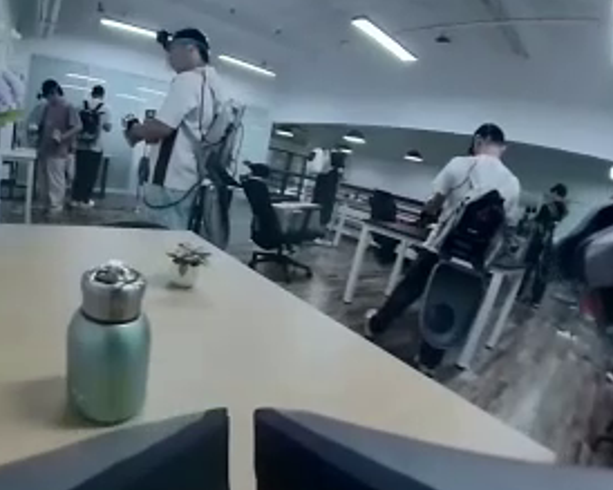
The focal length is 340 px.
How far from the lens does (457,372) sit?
231.6 centimetres

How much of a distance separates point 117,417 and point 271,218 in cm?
308.0

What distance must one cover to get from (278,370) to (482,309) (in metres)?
2.293

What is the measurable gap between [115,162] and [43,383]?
580.2 cm

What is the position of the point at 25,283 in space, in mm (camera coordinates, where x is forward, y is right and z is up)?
(437, -461, -66)

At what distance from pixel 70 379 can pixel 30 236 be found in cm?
60.9

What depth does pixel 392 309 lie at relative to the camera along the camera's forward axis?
8.237 ft

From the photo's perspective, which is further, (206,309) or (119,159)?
(119,159)

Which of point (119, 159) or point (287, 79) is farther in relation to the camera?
point (287, 79)

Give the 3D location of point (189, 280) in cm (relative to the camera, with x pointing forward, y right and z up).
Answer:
(59.7, -21.6, -6.8)

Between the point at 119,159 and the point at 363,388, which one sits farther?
the point at 119,159

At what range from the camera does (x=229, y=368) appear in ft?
1.364

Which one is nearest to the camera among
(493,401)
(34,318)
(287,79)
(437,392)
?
(34,318)

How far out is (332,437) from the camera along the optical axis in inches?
3.24

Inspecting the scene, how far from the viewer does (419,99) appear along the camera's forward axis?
17.462 ft

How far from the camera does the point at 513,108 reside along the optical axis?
473.5cm

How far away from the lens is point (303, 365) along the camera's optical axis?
0.471 meters

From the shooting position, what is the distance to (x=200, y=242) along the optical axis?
95.0 cm

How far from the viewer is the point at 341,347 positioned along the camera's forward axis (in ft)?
1.796

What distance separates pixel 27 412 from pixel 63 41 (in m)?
6.772

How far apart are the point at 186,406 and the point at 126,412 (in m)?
0.075

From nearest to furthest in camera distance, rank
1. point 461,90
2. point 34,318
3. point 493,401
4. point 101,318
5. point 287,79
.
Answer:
point 101,318 < point 34,318 < point 493,401 < point 461,90 < point 287,79

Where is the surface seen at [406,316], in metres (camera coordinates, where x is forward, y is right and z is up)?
(3.175, 0.948, -0.669)
